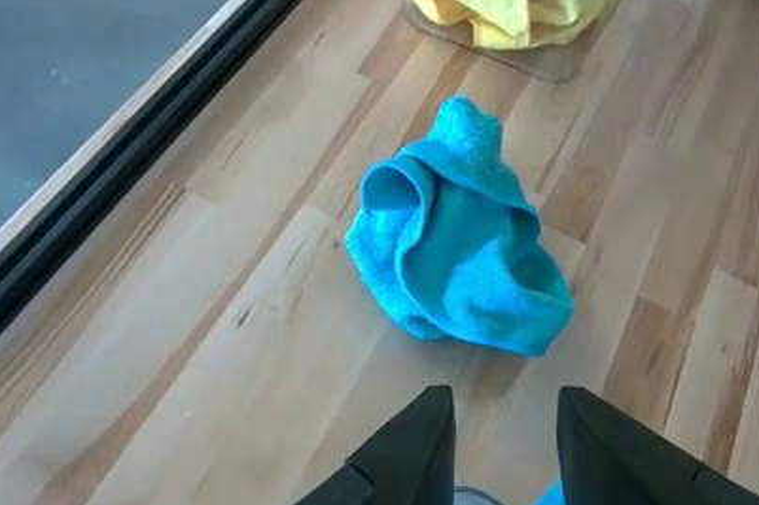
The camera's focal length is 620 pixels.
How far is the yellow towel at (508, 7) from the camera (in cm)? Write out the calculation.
Real size ~ 13.9 cm
Edges: (419, 7), (602, 7)
Size in pixels = 602 - 419 = 183 px
Distance = focal length * real size / size in pixels = 620 * 13.9 / 183 = 47.1 cm
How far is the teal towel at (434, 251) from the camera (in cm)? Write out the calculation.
Real size ~ 11.0 cm
Edges: (364, 280), (534, 210)
Size in pixels = sqrt((534 - 364)**2 + (280 - 210)**2) = 184 px
Distance = focal length * real size / size in pixels = 620 * 11.0 / 184 = 37.1 cm
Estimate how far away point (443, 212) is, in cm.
34.1
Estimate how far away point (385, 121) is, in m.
0.439
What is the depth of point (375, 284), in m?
0.353
